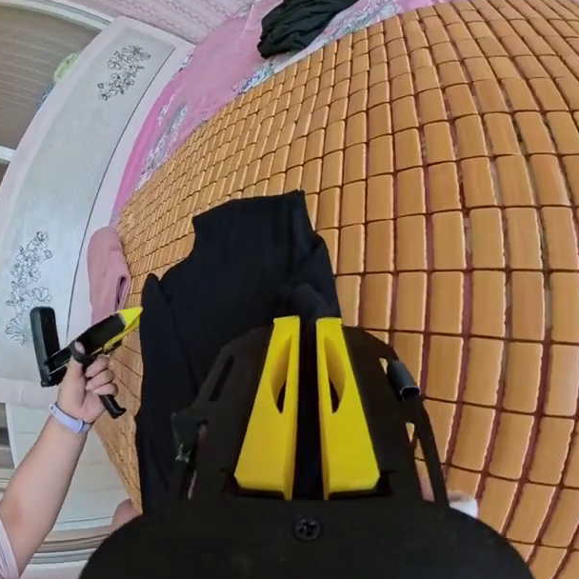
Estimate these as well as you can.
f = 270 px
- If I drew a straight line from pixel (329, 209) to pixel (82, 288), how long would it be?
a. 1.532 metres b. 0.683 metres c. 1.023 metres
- c.
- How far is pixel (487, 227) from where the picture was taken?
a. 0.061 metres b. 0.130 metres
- b.
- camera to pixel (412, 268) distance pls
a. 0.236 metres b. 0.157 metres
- b.
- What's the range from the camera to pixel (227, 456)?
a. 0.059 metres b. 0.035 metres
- a.
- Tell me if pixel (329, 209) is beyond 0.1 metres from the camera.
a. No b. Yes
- b.
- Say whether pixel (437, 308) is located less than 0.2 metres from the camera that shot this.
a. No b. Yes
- b.
